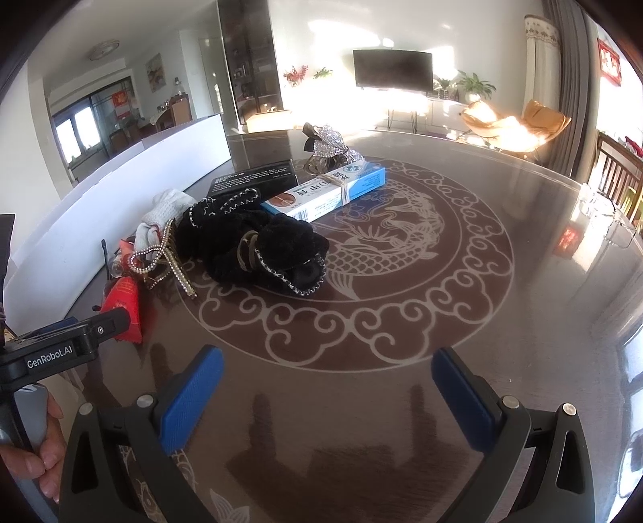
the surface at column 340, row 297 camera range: 16 cm
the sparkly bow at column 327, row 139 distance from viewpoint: 23 cm
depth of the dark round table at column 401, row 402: 11 cm
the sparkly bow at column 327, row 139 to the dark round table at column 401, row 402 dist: 24 cm
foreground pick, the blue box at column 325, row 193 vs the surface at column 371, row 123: the blue box at column 325, row 193
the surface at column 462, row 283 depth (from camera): 15 cm
